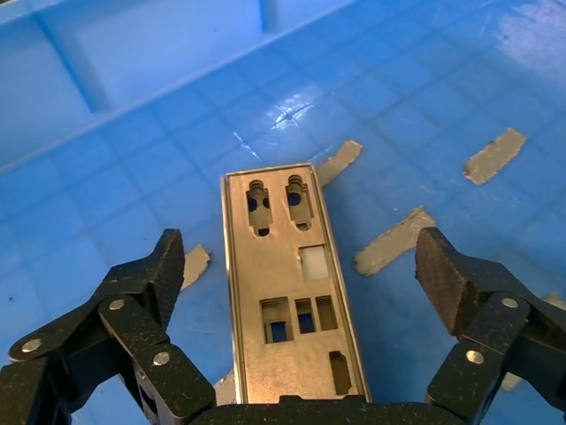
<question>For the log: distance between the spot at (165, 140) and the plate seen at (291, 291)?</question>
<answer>15.7 cm.</answer>
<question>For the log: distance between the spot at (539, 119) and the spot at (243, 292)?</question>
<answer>23.9 cm.</answer>
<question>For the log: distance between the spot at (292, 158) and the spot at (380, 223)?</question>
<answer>7.6 cm.</answer>
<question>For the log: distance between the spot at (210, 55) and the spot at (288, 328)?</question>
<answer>23.2 cm.</answer>
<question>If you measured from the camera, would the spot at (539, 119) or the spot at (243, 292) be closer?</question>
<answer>The spot at (243, 292).</answer>
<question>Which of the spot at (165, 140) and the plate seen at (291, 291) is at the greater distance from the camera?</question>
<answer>The spot at (165, 140).</answer>
